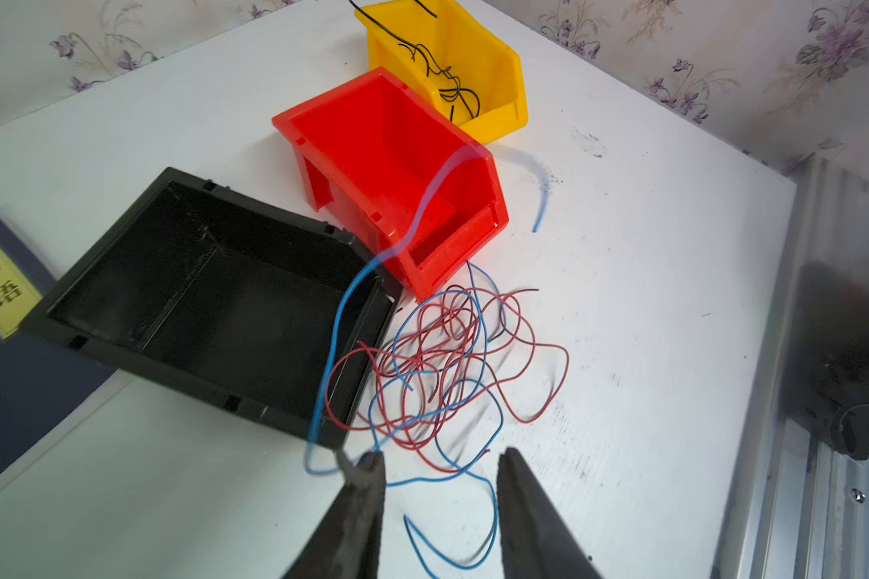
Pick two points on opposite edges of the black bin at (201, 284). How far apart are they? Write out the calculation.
Physical span ≈ 12.1 cm
Edge pixels: (161, 384), (232, 192)
Apparent span = √((232 - 161)² + (384 - 192)²) = 205 px
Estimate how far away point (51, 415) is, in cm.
21.8
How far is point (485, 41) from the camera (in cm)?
37.8
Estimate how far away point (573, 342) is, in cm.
30.8
